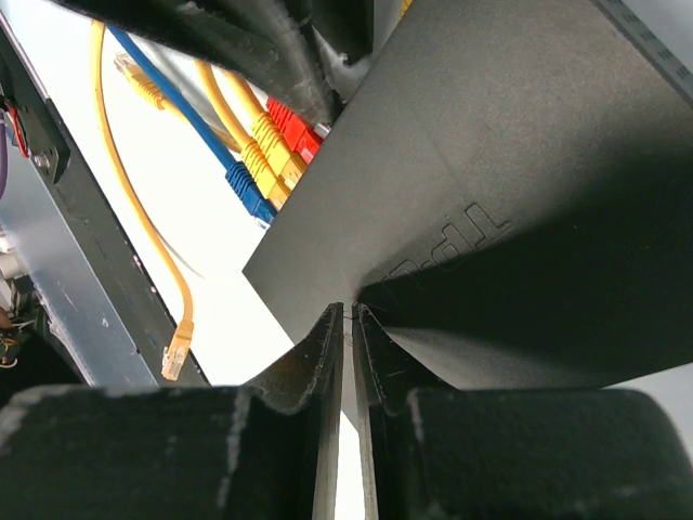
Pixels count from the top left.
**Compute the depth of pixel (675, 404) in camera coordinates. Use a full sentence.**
The image puts pixel (675, 404) at a depth of 4.6 in.

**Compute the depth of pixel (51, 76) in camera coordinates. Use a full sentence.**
The image puts pixel (51, 76) at a depth of 12.9 in.

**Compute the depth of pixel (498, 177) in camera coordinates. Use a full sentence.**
The image puts pixel (498, 177) at a depth of 4.1 in.

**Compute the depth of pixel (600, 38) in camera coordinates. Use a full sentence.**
The image puts pixel (600, 38) at a depth of 3.2 in.

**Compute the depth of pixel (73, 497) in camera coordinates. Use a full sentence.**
The image puts pixel (73, 497) at a depth of 1.1 in.

